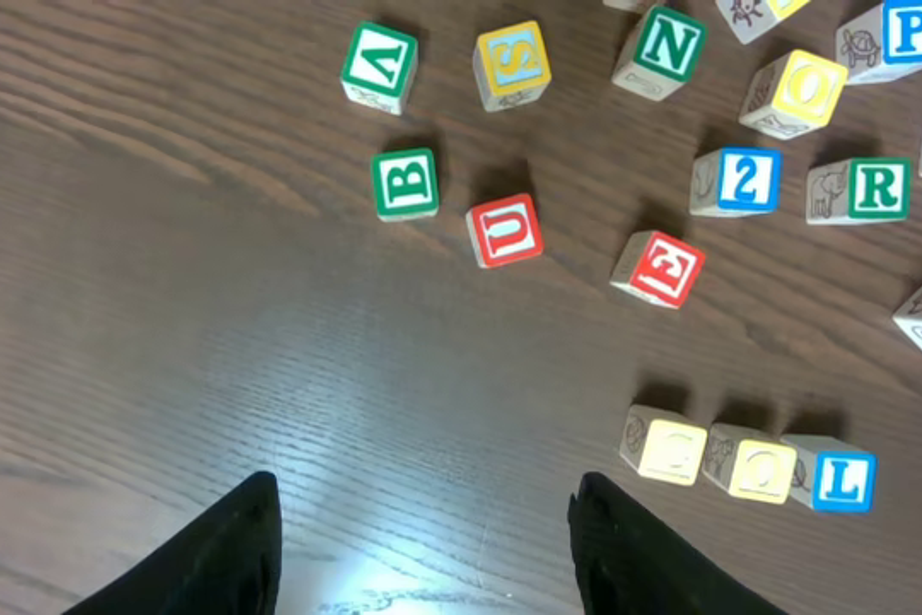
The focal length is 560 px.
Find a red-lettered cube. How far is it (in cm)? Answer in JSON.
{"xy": [659, 265], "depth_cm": 27.1}
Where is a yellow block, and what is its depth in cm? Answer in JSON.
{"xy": [815, 77], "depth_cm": 26.5}
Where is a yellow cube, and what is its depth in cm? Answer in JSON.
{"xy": [663, 445], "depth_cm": 27.8}
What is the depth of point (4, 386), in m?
0.306
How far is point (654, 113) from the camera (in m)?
0.295
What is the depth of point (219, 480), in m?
0.310
